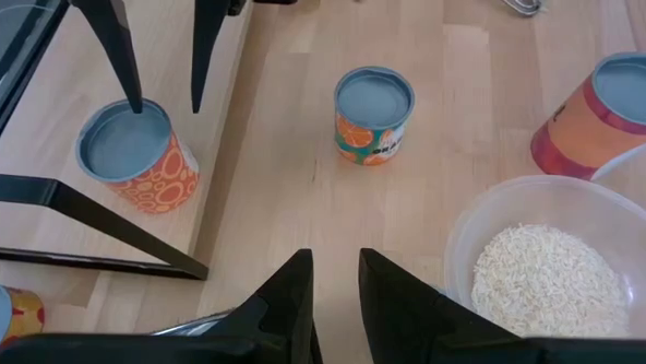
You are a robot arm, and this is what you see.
Q1. Which way should the bowl seen at 563,202 be pushed to move it toward the nearest side edge of the photo, left or right?
A) left
B) right
A1. B

Q2. In the camera view, is neither 'the gripper is right of the orange-sided can seen at 593,134' nor 'the orange-sided can seen at 593,134 is left of the gripper' false?
A) no
B) yes
A2. A

Q3. If each half of the frame held a separate inventory, which half's inventory, right or left, would be missing the bowl seen at 563,202?
A) left
B) right
A3. A

